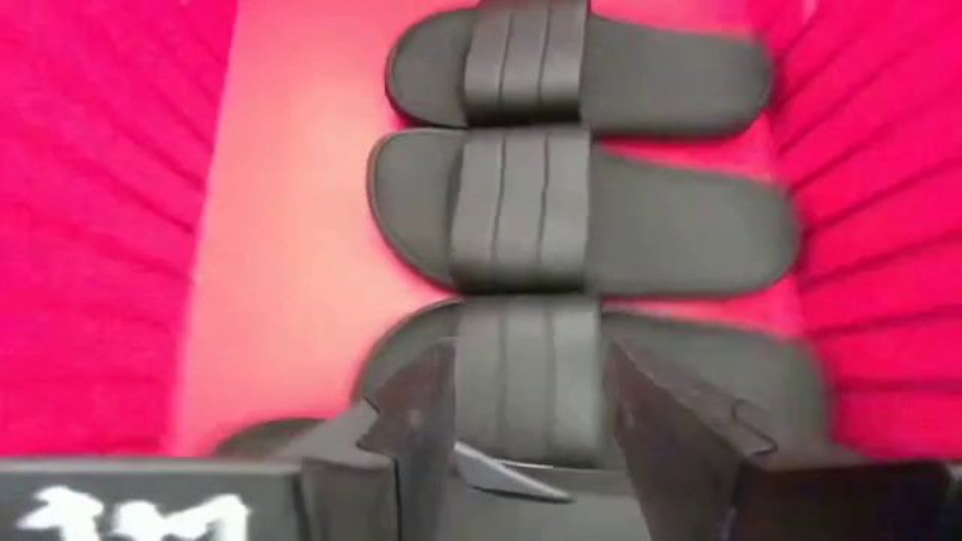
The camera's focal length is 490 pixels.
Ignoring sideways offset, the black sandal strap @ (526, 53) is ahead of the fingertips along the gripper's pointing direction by 22.0 centimetres.
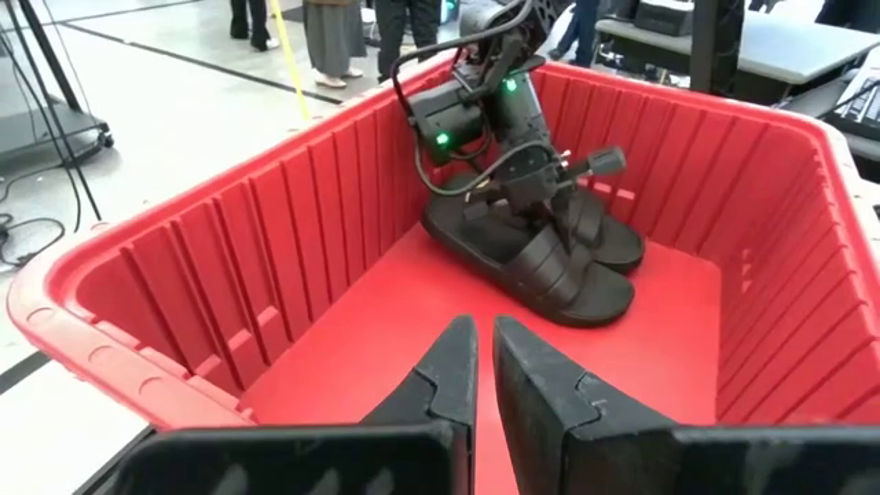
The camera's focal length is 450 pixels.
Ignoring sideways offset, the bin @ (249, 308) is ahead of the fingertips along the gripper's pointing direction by 22.7 centimetres.
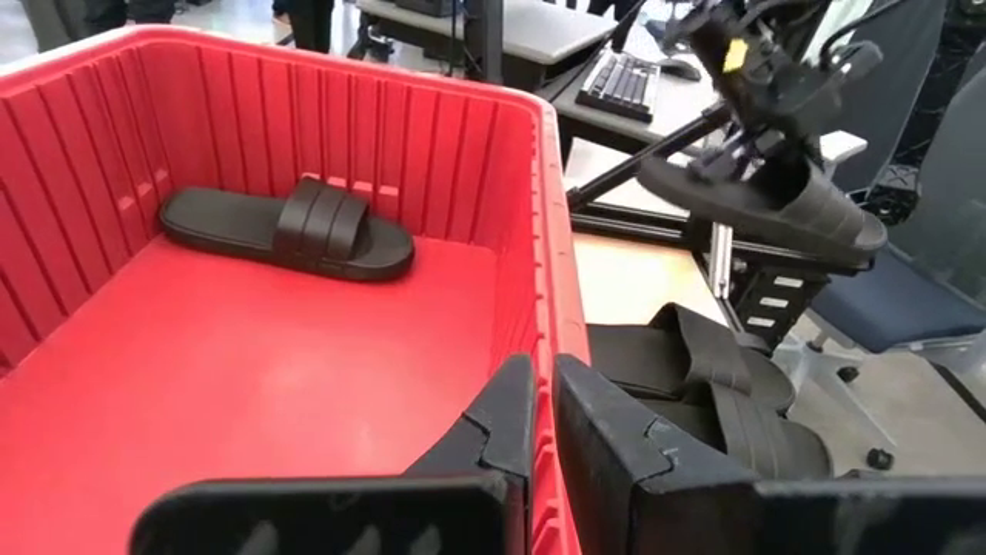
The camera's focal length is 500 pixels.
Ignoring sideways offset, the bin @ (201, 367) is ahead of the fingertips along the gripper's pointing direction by 28.4 centimetres.
